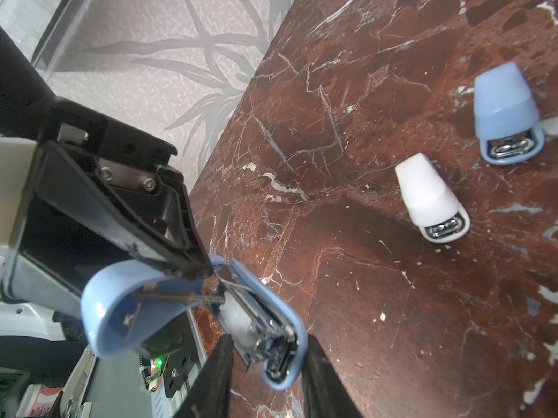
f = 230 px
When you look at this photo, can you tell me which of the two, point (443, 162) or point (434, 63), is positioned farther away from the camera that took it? point (434, 63)
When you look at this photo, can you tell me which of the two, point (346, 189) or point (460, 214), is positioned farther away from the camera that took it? point (346, 189)
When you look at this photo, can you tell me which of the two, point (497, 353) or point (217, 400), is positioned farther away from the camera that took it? point (497, 353)
